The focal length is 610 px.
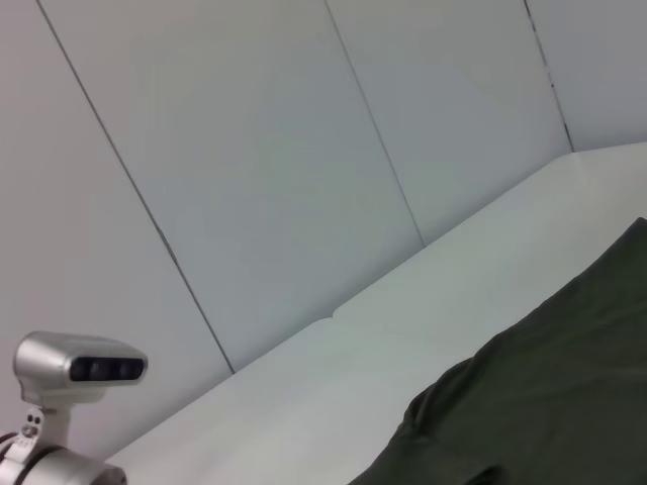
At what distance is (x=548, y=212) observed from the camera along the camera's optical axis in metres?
0.930

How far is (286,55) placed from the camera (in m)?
0.908

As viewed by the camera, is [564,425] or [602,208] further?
[602,208]

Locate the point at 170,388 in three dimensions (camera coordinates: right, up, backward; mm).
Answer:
(-220, -198, -851)

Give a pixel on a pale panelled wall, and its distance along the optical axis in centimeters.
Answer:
(254, 152), 89.2 centimeters

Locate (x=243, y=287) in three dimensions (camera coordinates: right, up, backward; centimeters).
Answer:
(-12.6, -6.2, -89.7)

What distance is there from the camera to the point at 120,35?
31.16 inches

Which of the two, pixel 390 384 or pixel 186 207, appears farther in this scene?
pixel 186 207

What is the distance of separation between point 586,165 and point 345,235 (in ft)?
1.448

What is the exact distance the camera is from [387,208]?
1.015 meters

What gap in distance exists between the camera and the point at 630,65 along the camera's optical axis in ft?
3.296

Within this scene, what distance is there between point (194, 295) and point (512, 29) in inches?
28.72

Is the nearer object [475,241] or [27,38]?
[27,38]

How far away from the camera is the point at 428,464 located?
0.489 m

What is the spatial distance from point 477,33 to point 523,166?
25.6cm

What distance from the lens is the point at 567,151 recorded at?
1188mm

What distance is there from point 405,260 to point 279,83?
1.174ft

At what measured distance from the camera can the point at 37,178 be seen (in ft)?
2.473
